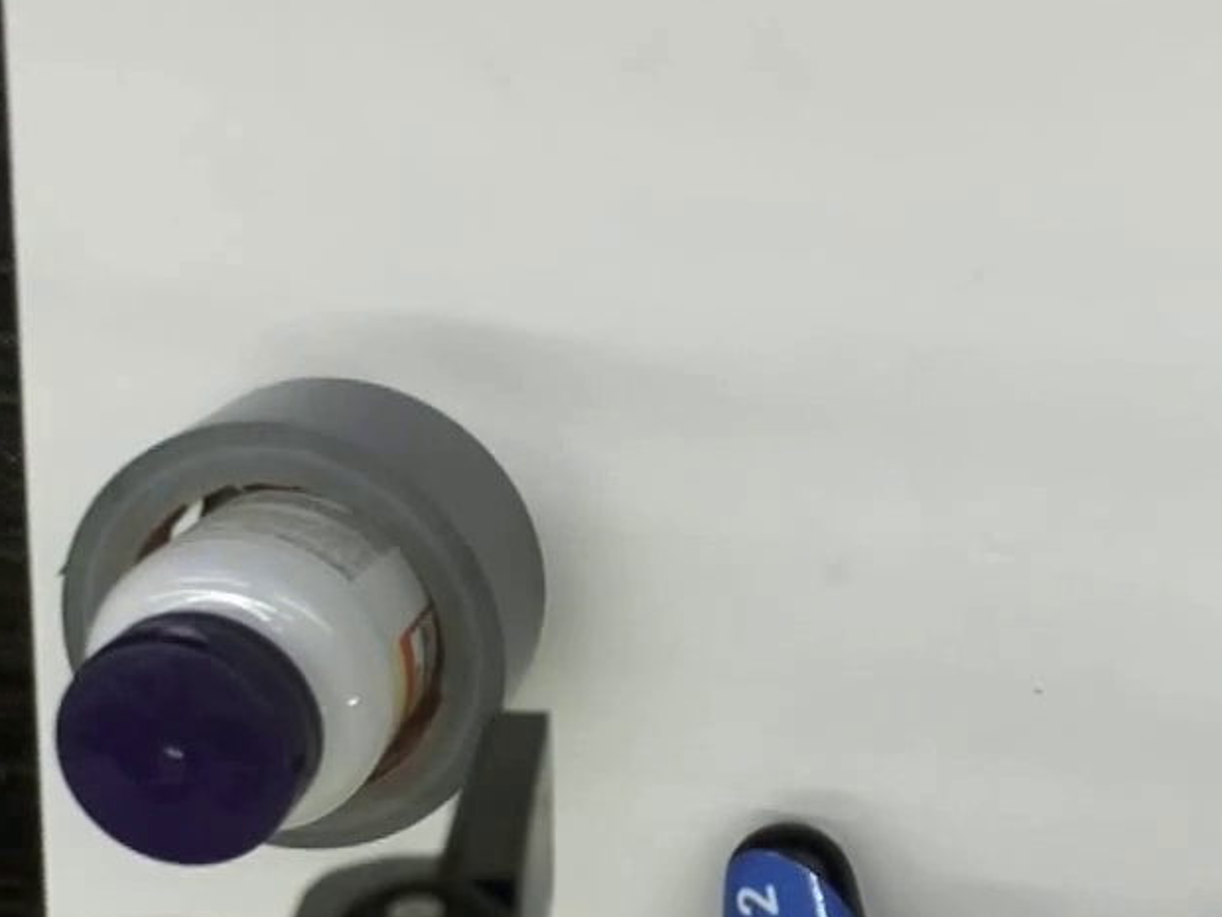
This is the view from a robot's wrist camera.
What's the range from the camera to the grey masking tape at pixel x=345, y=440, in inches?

12.1 inches.

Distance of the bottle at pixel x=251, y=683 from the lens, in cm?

24.9 centimetres.

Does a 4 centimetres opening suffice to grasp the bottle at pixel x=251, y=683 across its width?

Nope.

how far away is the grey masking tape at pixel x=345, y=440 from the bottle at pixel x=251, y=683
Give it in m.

0.076 metres.

